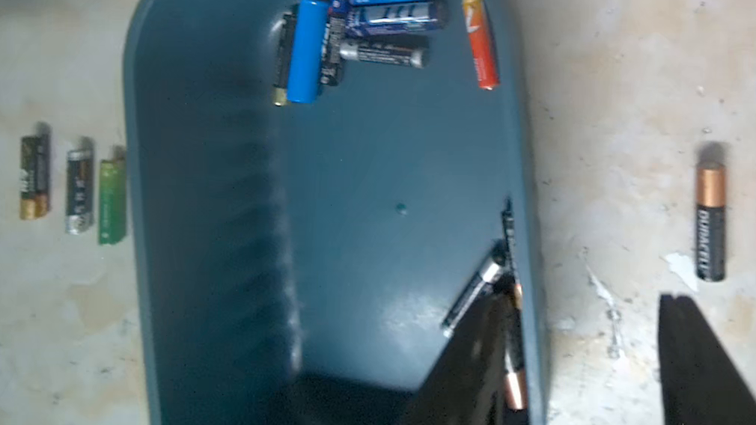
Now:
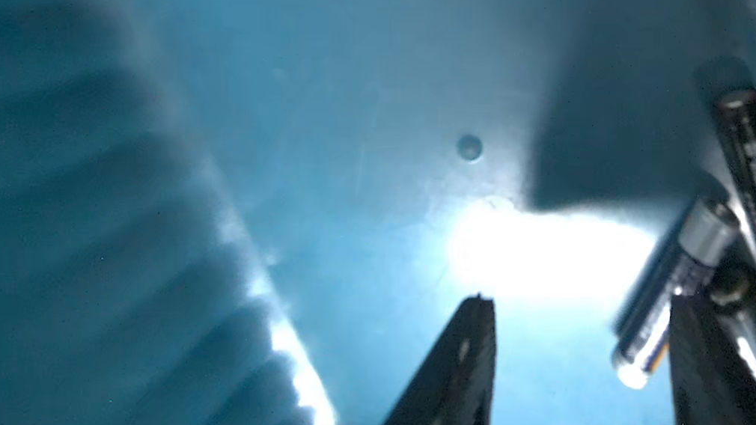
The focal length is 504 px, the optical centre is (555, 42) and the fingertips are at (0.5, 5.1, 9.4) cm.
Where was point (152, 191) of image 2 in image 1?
[257, 199]
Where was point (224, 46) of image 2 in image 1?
[307, 141]
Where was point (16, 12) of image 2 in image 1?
[233, 113]
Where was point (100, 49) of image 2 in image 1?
[257, 132]
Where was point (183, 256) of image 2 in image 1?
[260, 233]
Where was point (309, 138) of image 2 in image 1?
[331, 189]
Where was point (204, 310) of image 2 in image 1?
[261, 262]
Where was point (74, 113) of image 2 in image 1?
[242, 158]
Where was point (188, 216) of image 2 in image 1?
[266, 215]
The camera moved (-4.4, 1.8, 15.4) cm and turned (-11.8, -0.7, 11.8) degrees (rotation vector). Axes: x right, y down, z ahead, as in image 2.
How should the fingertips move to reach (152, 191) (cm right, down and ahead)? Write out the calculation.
Same point in image 1: (257, 199)
Lens distortion: small
With the camera's turn undone = (257, 199) rotated by (11.8, 0.7, -11.8) degrees = (306, 143)
Shift in x = 306 - 152 = 154 px
Pixels from centre = 306 - 555 = -249 px
Depth = (focal length × move right - pixels from centre × move ahead) / shift = (504 × (-4.4) - (-249) × 15.4) / 154 = (-2217.6 - (-3834.6)) / 154 = 1617 / 154 = 10.5 cm
Right of the camera ≈ -8.4 cm
Down from the camera ≈ 2.9 cm
From the fingertips = (right, down, depth) - fingertips = (-8.4, 2.9, 10.5) - (0.5, 5.1, 9.4) = (-8.9, -2.2, 1.1) cm
Between the fingers? no
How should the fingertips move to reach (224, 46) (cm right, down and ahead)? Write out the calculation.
Same point in image 1: (307, 141)
Lens distortion: small
With the camera's turn undone = (307, 141) rotated by (11.8, 0.7, -11.8) degrees = (336, 83)
Shift in x = 336 - 224 = 112 px
Pixels from centre = 336 - 555 = -219 px
Depth = (focal length × move right - pixels from centre × move ahead) / shift = (504 × (-4.4) - (-219) × 15.4) / 112 = (-2217.6 - (-3372.6)) / 112 = 1155 / 112 = 10.3 cm
Right of the camera = (x - centre x) × depth / focal length = (224 - 555) × 10.3 / 504 = -6.8 cm
Down from the camera = (y - centre y) × depth / focal length = (46 - 42) × 10.3 / 504 = 0.1 cm
From the fingertips = (right, down, depth) - fingertips = (-6.8, 0.1, 10.3) - (0.5, 5.1, 9.4) = (-7.3, -5.0, 0.9) cm
Between the fingers? no
